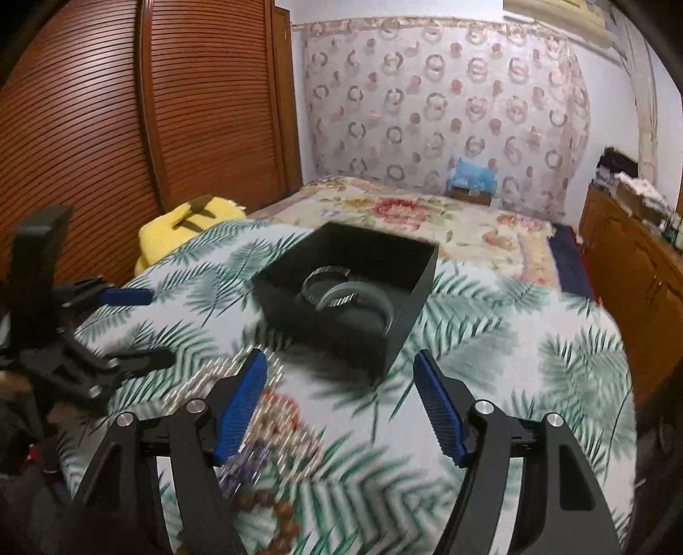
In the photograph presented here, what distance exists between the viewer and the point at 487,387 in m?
0.175

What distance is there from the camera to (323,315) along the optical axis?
180 mm

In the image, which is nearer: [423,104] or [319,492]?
[319,492]

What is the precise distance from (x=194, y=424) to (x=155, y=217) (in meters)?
1.008

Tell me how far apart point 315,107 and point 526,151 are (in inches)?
68.53

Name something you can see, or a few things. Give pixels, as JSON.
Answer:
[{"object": "silver cuff bracelet", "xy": [328, 270]}, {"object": "pale green bangle", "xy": [364, 295]}]

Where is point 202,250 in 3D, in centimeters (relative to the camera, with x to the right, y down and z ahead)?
(-22.8, -6.2, 38.9)

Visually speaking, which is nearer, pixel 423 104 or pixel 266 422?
pixel 266 422

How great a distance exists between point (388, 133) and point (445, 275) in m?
1.940

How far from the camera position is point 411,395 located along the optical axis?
0.594 ft

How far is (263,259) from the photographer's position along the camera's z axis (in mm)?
346

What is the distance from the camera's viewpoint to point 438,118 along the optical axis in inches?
61.32

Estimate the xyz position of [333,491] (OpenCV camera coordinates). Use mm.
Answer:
(-4, 128, 129)

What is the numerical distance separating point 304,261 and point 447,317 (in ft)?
0.508

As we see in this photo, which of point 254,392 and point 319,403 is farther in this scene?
point 319,403

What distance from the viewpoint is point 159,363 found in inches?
5.76

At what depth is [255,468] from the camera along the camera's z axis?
0.447 feet

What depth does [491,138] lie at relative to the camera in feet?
4.795
